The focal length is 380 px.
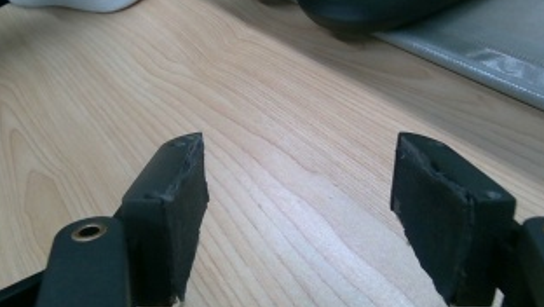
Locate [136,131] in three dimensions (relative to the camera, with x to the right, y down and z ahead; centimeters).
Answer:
(-9.2, -1.5, 25.7)

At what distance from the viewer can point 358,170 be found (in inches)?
7.87

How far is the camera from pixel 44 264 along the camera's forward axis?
0.682ft

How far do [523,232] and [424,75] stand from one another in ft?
0.591

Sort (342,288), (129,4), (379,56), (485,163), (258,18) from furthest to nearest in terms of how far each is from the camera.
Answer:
(129,4) > (258,18) > (379,56) > (485,163) > (342,288)

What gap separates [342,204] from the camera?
0.189 m

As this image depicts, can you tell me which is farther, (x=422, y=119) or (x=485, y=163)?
(x=422, y=119)

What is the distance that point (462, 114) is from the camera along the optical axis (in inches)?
8.12

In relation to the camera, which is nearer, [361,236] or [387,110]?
[361,236]

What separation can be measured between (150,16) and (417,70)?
9.80 inches

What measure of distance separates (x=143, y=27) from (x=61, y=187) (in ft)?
0.569

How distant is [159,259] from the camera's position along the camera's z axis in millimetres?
72

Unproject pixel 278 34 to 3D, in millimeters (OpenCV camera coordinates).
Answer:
(5, -92, 290)

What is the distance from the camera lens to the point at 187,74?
0.284 meters

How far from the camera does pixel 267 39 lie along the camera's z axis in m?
0.289

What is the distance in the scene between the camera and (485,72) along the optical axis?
211 mm

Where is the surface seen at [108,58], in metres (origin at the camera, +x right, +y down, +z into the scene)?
(-0.141, -0.083, 0.324)

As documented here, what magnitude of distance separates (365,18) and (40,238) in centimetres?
23.3

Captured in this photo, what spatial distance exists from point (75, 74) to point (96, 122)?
0.078m

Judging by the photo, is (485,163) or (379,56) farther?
(379,56)

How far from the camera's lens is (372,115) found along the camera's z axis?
0.720ft

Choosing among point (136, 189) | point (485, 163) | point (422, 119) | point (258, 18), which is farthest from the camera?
point (258, 18)

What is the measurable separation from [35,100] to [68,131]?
0.066 metres
